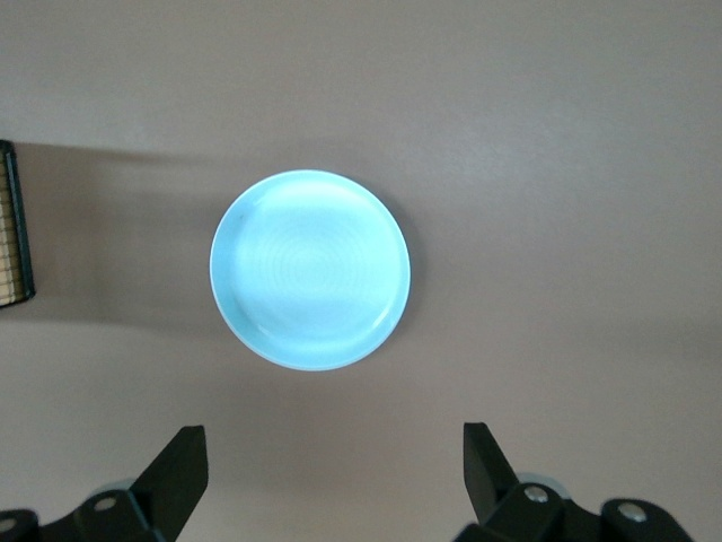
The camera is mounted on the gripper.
(1) How far is it from point (455, 28) over to point (339, 153)?
Options: 72 mm | 143 mm
Solution: 143 mm
(2) How far is it from point (54, 482) over to point (572, 295)?
Options: 595 mm | 878 mm
Solution: 595 mm
(3) How far is it from point (202, 278) over to point (606, 64)?
Options: 1567 mm | 412 mm | 803 mm
Solution: 412 mm
